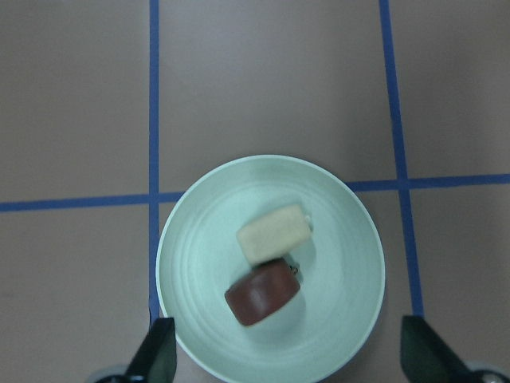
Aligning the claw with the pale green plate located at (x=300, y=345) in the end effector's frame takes 2.6 centimeters to the right and 9.7 centimeters down.
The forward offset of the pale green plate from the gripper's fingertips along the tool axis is 16.1 centimeters.
